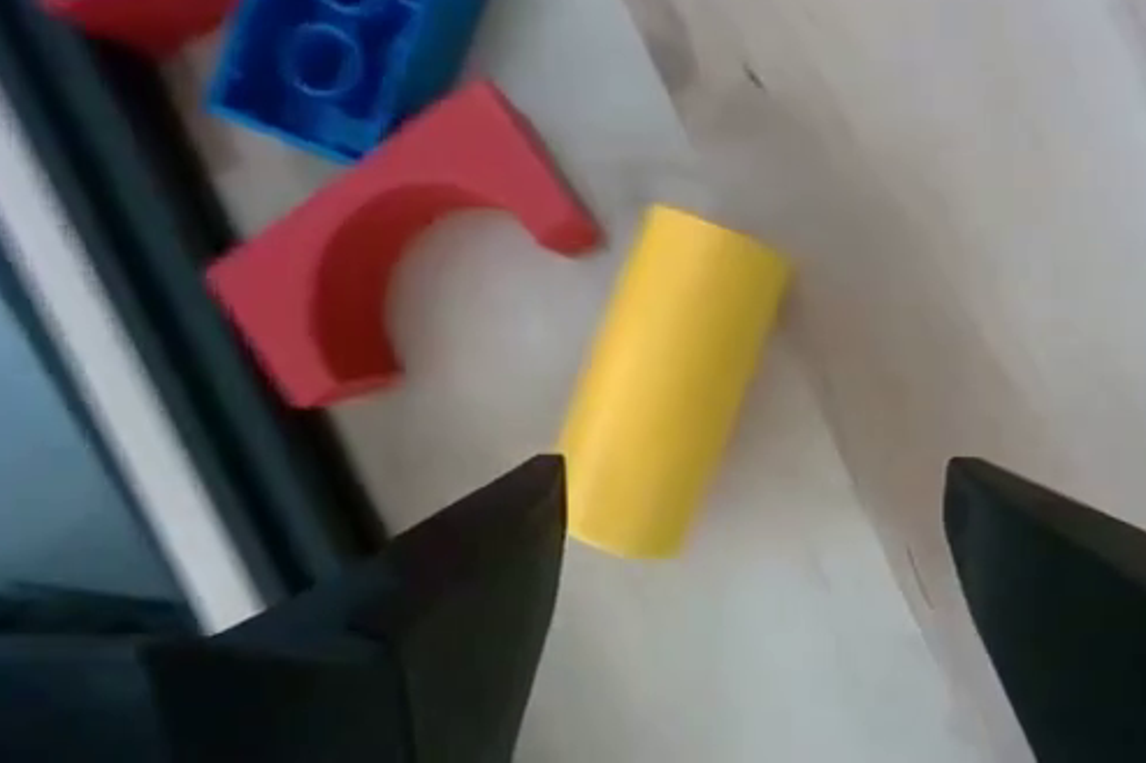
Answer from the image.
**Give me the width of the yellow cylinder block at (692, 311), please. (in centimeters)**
Something like 2.9 cm.

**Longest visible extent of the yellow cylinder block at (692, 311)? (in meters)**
0.060 m end to end.

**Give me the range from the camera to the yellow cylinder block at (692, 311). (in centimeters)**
I'd estimate 13.2 cm.

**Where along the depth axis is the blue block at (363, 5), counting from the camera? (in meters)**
Approximately 0.139 m.

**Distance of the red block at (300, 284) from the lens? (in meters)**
Roughly 0.132 m from the viewpoint.

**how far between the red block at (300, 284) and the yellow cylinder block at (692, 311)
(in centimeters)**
That's roughly 7.0 cm.

